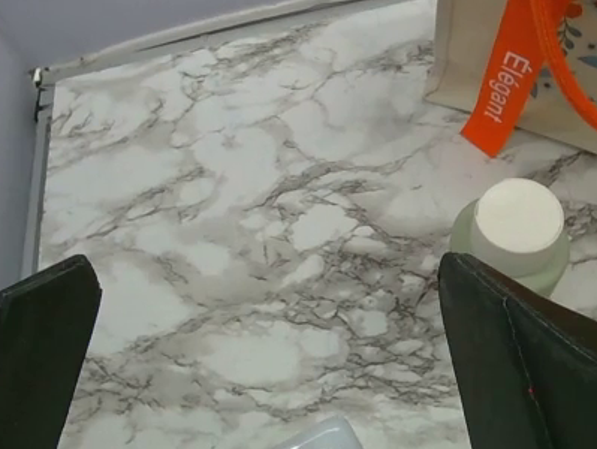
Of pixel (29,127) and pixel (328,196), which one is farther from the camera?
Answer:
Pixel (29,127) is the more distant one.
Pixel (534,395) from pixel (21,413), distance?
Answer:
0.090 m
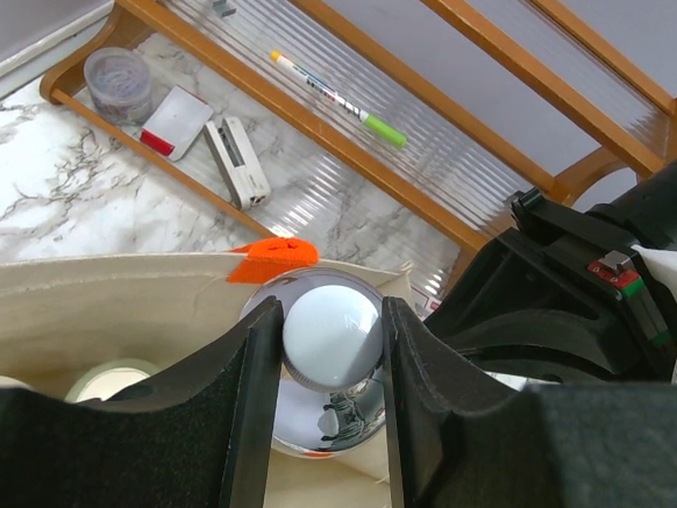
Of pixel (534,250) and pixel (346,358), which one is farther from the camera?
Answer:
Pixel (534,250) is the more distant one.
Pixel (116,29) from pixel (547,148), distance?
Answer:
0.538 m
